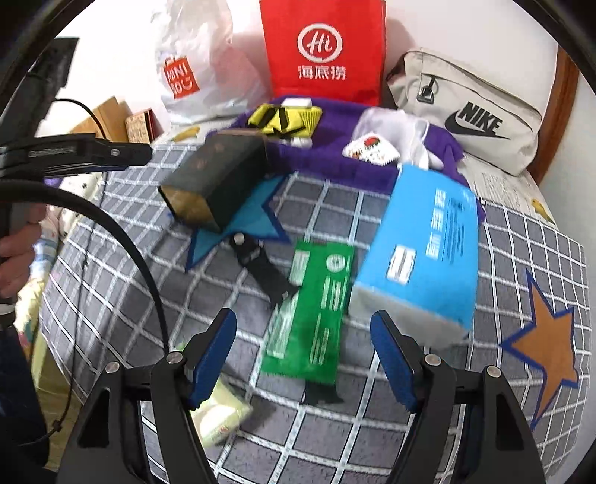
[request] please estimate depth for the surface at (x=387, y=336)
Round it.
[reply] 9 cm
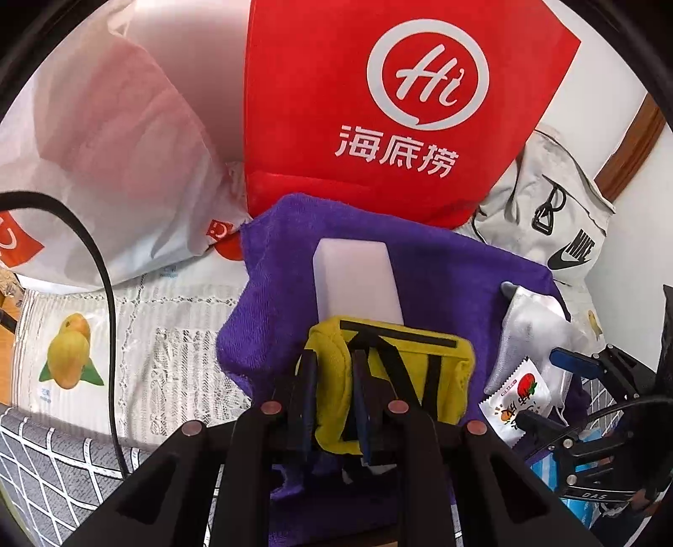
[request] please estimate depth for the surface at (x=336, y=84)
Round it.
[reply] 12 cm
